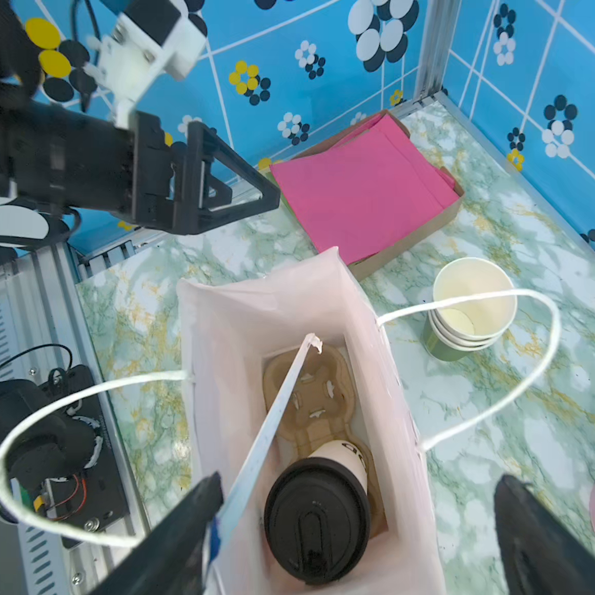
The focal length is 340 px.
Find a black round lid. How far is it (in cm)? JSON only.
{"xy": [316, 511], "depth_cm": 27.0}
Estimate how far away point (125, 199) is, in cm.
23.0
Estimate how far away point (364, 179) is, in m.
0.54
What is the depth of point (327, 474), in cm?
28.3
